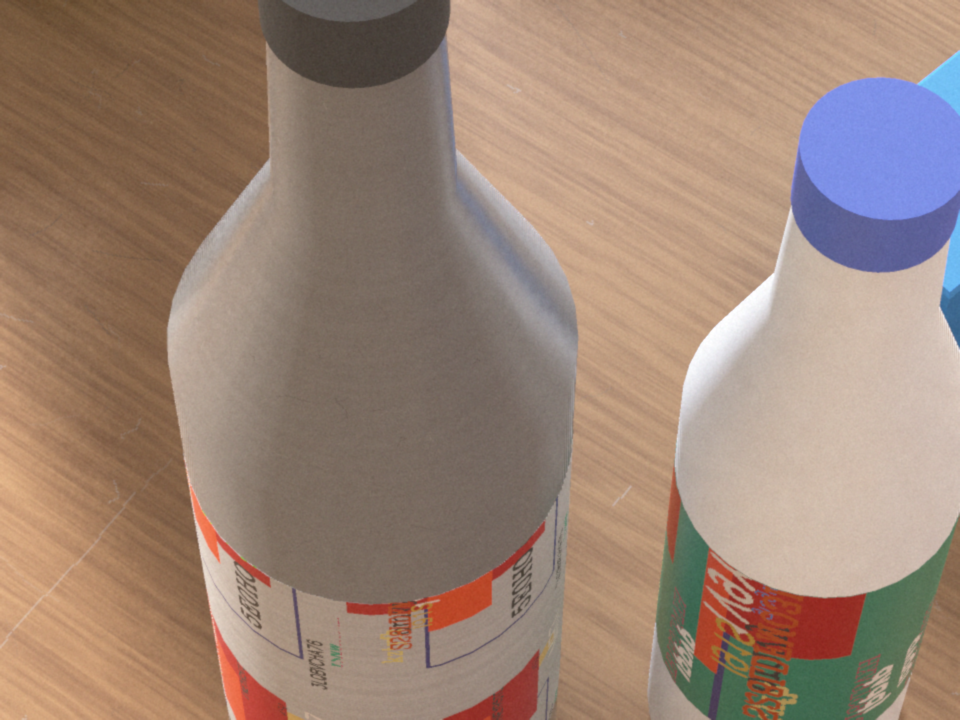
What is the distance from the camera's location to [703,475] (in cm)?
59.9

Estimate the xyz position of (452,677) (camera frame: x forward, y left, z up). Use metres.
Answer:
(0.607, 0.006, -0.064)

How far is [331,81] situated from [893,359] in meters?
0.143

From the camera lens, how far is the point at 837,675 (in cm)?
64.5

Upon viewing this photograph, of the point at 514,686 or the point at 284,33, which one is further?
the point at 514,686

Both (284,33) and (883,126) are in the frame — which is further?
(883,126)

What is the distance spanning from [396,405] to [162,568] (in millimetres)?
229

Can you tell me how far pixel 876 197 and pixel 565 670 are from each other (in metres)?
0.236

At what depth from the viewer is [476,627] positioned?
23.31 inches

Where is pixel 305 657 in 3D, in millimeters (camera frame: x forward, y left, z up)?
(598, 34, -59)

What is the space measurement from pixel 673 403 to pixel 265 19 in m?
0.317

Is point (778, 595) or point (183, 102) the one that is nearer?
point (778, 595)

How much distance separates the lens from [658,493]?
29.65 inches

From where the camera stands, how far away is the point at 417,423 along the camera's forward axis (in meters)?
0.530

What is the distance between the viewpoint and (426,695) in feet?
2.001

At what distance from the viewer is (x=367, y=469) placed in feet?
1.752

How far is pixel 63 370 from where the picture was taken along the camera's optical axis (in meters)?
0.771
